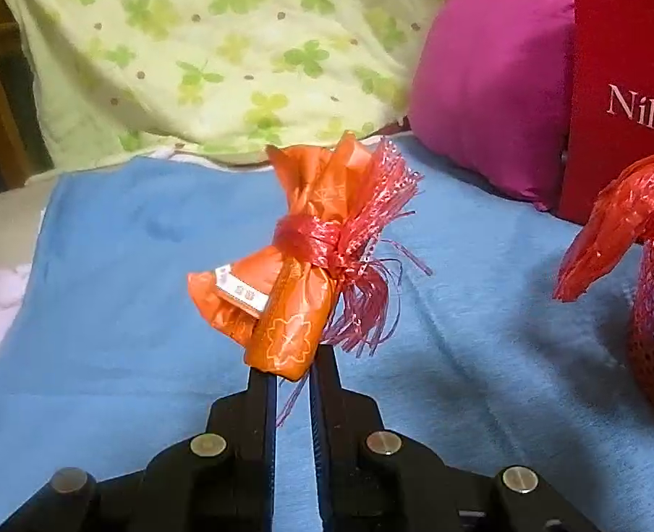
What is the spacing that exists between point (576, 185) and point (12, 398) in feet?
2.33

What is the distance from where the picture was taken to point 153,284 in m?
0.55

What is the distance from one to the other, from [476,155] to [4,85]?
103.0cm

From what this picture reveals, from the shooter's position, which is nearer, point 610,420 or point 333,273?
point 333,273

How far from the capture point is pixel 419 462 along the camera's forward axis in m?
0.07

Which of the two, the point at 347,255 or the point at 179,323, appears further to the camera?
the point at 179,323

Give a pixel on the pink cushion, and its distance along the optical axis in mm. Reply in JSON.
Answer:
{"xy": [497, 74], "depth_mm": 527}

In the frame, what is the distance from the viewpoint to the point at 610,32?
1.095ft

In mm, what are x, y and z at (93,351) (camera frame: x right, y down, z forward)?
(-264, 101, 453)

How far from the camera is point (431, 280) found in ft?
1.54

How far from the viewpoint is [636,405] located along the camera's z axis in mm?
294

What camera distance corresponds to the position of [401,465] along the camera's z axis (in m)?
0.07

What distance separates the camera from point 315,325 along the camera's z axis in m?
0.12

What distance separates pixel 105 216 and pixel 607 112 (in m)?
0.72

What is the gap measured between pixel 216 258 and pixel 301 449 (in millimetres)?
320

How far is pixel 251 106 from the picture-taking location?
89.7 cm

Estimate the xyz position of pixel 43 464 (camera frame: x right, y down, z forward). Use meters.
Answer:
(-0.261, 0.193, 0.327)

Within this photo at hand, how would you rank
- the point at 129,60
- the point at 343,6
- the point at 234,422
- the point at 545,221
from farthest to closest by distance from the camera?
the point at 343,6 → the point at 129,60 → the point at 545,221 → the point at 234,422
